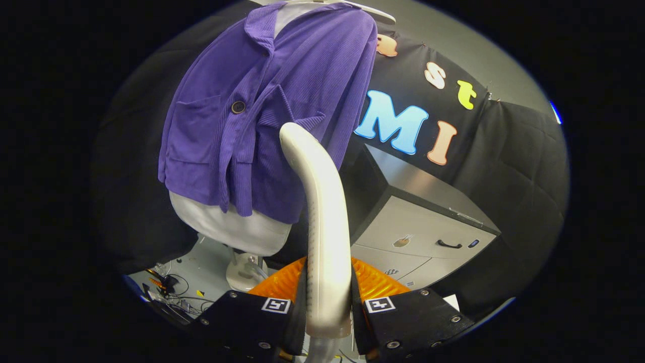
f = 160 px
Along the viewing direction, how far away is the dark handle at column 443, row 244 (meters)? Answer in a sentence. The camera sees the dark handle at column 443, row 244 at a depth of 0.304 meters.
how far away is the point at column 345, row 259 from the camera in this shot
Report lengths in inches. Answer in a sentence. The point at column 345, row 259 appears at a camera distance of 4.1 inches.
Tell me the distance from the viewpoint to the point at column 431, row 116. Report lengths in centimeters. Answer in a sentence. Seen from the camera, the point at column 431, row 116 lies at a depth of 70.1 centimeters.
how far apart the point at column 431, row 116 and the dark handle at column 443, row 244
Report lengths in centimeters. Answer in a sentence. The segment joining the point at column 431, row 116 and the dark handle at column 443, row 244 has a length of 78.5 centimeters.
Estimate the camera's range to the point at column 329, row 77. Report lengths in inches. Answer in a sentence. The point at column 329, row 77 appears at a camera distance of 7.5 inches.
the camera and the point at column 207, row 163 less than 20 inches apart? Yes.
